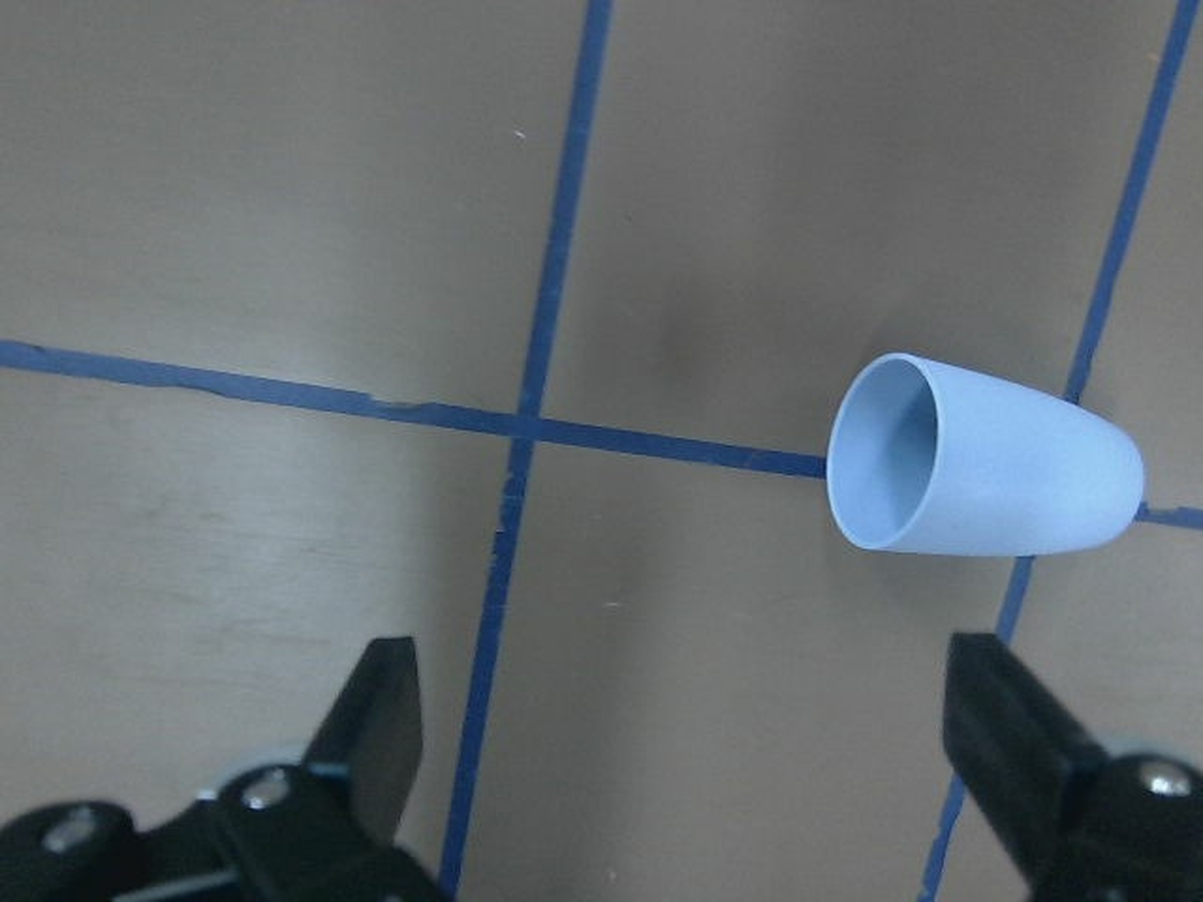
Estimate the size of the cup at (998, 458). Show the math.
Actual size ~ 12.0 cm
Endpoints: (830, 448), (1141, 468)
Apparent size = sqrt((1141 - 830)**2 + (468 - 448)**2) = 312 px
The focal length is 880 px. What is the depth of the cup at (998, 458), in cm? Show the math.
Depth = focal length * actual size / apparent size = 880 * 12.0 / 312 = 33.8 cm
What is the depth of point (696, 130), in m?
0.349
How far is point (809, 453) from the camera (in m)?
0.385
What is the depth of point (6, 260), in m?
0.326
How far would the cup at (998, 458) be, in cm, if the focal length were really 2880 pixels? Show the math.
Depth = focal length * actual size / apparent size = 2880 * 12.0 / 312 = 110.8 cm
